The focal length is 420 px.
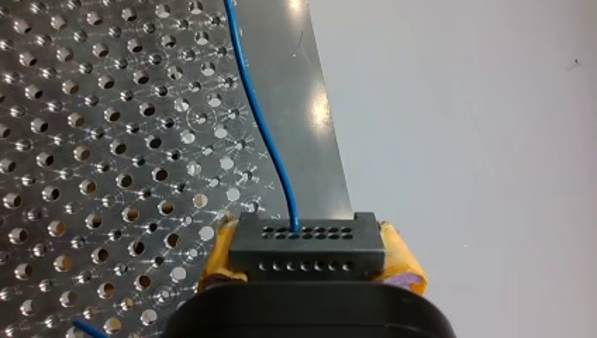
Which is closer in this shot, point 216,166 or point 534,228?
point 216,166

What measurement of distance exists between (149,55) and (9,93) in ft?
0.266

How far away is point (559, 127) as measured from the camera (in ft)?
1.028

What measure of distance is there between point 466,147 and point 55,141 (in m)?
0.262

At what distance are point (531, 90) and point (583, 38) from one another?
6.6cm

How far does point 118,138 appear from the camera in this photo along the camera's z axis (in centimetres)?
25.1

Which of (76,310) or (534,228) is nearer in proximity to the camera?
(76,310)

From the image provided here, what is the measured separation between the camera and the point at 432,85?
11.69 inches

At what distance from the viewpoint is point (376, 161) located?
0.284 m

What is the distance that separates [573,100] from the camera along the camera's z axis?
318 millimetres

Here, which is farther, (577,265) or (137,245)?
(577,265)

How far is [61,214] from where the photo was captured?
24.1 cm

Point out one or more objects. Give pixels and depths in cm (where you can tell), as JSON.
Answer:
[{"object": "connector", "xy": [307, 238]}, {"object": "blue cable", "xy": [264, 133]}, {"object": "desk", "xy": [92, 141], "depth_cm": 24.8}]

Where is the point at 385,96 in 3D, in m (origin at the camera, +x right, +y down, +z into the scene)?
(0.058, -0.058, 0.289)

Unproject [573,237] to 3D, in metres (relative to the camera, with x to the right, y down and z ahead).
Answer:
(0.198, 0.041, 0.309)

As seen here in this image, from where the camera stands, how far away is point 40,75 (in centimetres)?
24.7

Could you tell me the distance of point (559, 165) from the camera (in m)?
0.311

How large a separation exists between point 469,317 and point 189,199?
200mm
